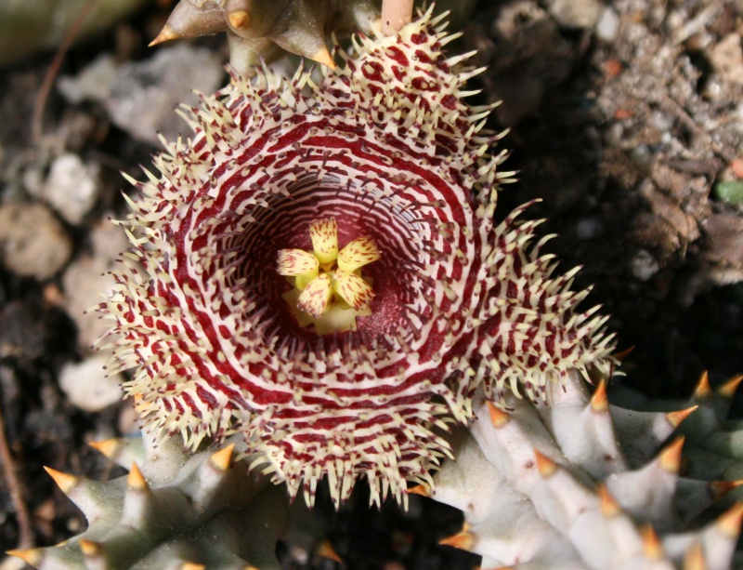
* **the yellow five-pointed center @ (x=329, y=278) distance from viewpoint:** 9.2cm
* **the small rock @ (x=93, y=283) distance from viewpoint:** 10.8cm
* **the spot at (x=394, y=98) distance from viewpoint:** 7.8cm
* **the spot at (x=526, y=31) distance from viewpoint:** 9.4cm
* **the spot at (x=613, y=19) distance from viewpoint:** 9.5cm
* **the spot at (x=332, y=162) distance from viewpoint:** 8.2cm
